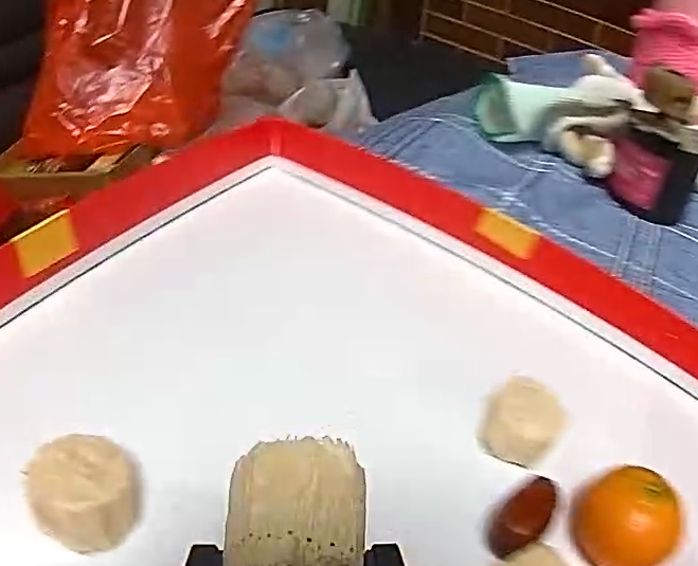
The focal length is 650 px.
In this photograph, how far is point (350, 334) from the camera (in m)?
0.238

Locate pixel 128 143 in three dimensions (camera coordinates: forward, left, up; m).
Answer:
(0.745, 0.259, 0.175)

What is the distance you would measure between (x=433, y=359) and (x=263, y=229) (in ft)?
0.318

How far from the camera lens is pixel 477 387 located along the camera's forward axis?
227 mm

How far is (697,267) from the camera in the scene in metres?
0.340

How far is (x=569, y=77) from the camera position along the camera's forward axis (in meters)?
0.556

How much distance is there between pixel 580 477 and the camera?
20.1 cm

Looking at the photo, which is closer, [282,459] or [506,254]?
[282,459]

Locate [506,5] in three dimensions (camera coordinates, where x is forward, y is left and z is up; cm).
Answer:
(121.8, -32.2, 57.0)

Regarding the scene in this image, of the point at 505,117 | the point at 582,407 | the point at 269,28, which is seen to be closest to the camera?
the point at 582,407

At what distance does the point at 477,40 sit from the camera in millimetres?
1297

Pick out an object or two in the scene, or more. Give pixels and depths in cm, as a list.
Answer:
- bright orange citrus fruit (629,521): 16.2 cm
- dark red oval date (521,517): 16.8 cm
- red plastic bag (140,39): 73.9 cm
- white floor (360,317): 24.6 cm

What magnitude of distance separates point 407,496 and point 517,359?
0.268ft

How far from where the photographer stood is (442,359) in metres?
0.235

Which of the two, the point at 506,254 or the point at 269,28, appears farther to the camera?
the point at 269,28

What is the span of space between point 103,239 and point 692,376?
0.246 meters

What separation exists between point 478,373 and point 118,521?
13.6 cm

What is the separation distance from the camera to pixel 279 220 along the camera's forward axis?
0.950ft
